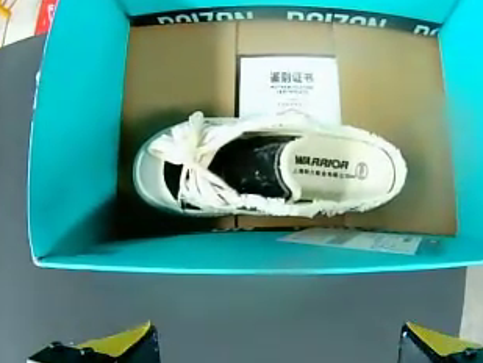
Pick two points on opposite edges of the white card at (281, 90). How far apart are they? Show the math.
Actual size ≈ 10.9 cm
Edge pixels: (239, 90), (338, 90)
Size in the image = 338 − 239 = 99 px
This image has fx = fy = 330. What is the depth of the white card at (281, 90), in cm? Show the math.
Distance = focal length × actual size ÷ size in the image = 330 × 10.9 ÷ 99 = 36.3 cm
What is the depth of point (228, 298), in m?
0.349
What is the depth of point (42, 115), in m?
0.199
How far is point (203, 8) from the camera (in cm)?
31.5
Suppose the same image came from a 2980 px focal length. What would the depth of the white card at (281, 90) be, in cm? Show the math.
Distance = focal length × actual size ÷ size in the image = 2980 × 10.9 ÷ 99 = 328.1 cm
